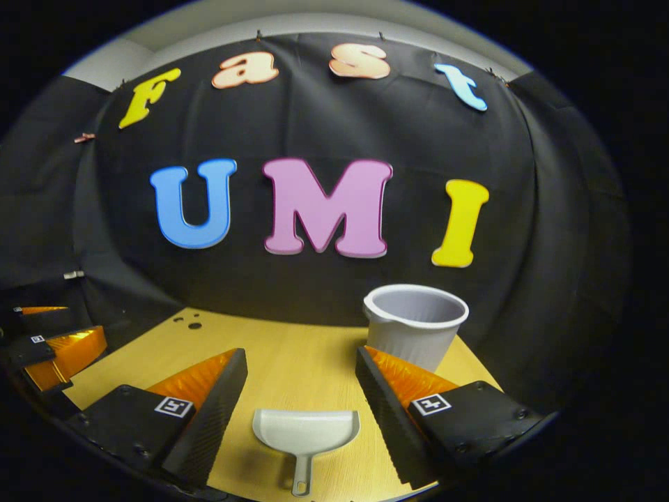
I need to know which of point (256, 198) and point (189, 355) is farther from the camera. Answer in a sentence. Answer: Point (256, 198) is the more distant one.
Give the depth of point (417, 104) relative to the camera. I need it in centimeters. Answer in a sentence. Answer: I'd say 37.0 cm.
Please report the distance between the lens and point (283, 305). I need it in centimeters. Tell me briefly. Answer: Around 52.6 cm.
Looking at this photo, what's the depth of point (143, 194)? I need it in centimeters. Tell me briefly. Answer: About 41.9 cm from the camera.
How far back from the lens is point (209, 249)? I need it in centimeters. Tell me briefly. Answer: Estimated at 48.1 cm.
Let me know the depth of point (167, 323). I need it in centimeters. Tell me briefly. Answer: Close to 41.0 cm.
